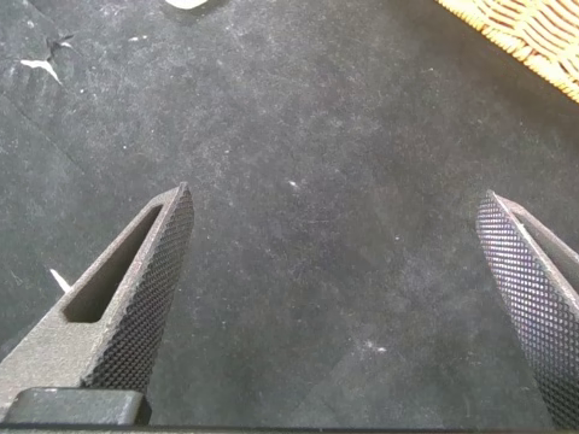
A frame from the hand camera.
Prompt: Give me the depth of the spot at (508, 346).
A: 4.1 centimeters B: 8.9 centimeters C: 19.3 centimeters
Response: C

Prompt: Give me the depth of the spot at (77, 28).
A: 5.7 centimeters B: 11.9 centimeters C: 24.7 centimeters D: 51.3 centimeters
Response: C

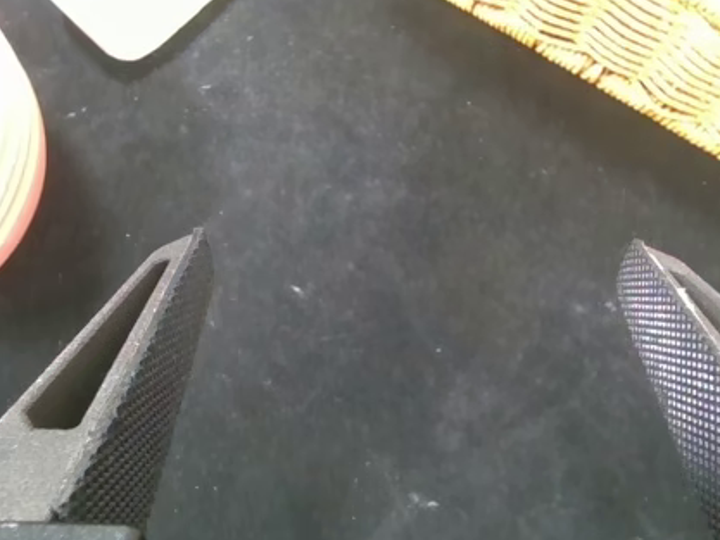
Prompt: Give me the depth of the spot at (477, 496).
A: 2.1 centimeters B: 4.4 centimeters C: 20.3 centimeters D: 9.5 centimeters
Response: C

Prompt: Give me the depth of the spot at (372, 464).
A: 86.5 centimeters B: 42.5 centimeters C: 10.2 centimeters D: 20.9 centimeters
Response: D

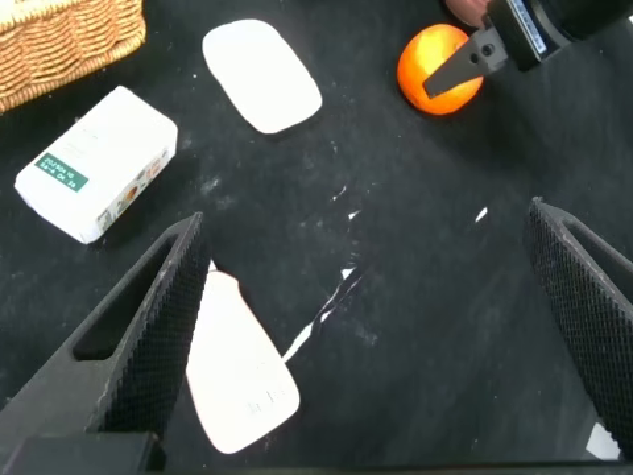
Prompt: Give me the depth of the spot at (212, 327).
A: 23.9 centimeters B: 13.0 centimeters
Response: A

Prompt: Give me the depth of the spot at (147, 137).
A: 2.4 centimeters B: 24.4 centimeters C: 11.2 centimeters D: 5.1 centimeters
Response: B

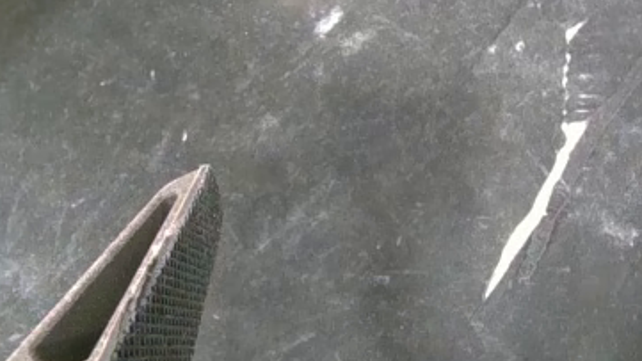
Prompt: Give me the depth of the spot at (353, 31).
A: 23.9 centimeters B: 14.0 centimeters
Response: A

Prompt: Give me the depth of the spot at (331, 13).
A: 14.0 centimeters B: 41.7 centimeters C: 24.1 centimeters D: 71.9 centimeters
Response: C

